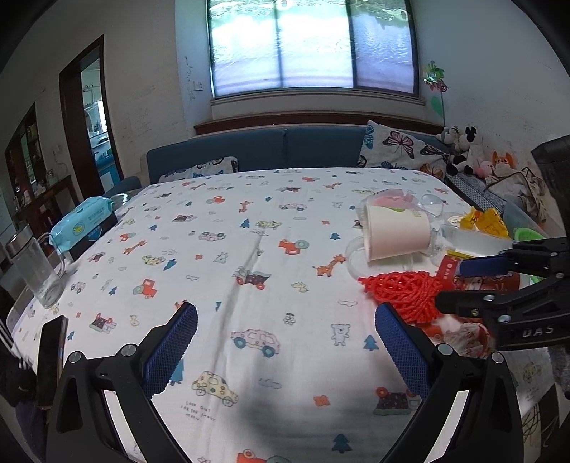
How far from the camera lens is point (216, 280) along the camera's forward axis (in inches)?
10.90

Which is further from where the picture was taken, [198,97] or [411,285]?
[198,97]

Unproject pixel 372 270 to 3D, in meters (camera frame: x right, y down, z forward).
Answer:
(0.115, 0.050, 0.272)

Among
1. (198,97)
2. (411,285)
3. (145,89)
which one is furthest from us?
(198,97)

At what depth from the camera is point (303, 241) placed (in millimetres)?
338

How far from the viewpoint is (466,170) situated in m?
0.976

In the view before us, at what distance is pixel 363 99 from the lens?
166.0 cm

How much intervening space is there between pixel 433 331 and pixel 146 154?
182.4 centimetres

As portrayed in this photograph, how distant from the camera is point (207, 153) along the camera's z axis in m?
1.337

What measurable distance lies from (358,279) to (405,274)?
0.053 m

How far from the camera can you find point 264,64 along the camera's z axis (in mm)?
1628

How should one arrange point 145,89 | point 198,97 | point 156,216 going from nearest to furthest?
point 156,216
point 145,89
point 198,97

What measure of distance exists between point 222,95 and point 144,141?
88.4 centimetres

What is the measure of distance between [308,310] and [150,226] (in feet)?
1.263

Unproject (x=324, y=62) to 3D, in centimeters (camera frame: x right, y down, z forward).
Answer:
(36.6, -157.4, 158.0)

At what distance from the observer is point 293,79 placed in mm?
1705

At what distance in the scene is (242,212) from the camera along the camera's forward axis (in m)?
0.432

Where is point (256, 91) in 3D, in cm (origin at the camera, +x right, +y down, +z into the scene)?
(-26.1, -129.4, 173.5)

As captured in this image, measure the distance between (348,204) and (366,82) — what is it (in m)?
1.941

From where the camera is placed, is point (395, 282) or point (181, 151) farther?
point (181, 151)

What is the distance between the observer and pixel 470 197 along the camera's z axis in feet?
3.014

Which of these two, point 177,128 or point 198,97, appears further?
point 198,97

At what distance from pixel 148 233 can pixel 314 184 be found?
0.396m
